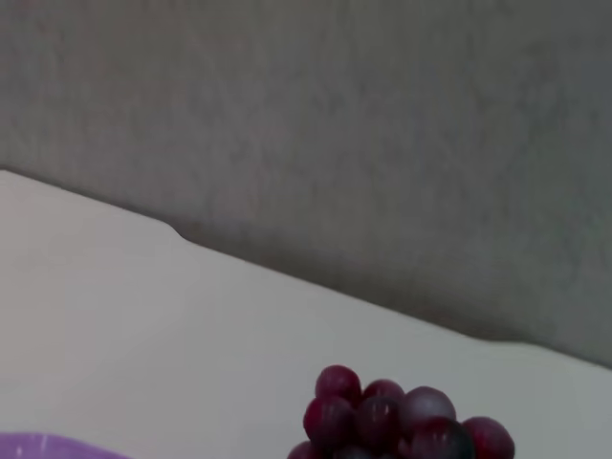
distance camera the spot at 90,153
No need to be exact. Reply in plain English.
In this image, the depth of the spot at 90,153 is roughly 0.69m.

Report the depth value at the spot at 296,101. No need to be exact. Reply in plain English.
In camera coordinates, the spot at 296,101 has a depth of 0.55m.

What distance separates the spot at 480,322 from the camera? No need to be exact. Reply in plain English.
Relative to the camera, the spot at 480,322 sits at a depth of 0.55m.

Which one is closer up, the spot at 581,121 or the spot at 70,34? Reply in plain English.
Looking at the spot at 581,121 and the spot at 70,34, what sits nearer the lens is the spot at 581,121.

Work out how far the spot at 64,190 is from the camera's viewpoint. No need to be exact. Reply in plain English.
The camera is separated from the spot at 64,190 by 0.71m.

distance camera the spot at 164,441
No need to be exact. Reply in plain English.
The camera is separated from the spot at 164,441 by 0.37m.

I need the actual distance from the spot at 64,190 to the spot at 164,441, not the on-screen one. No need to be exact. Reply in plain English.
The spot at 64,190 and the spot at 164,441 sit about 0.43m from each other.

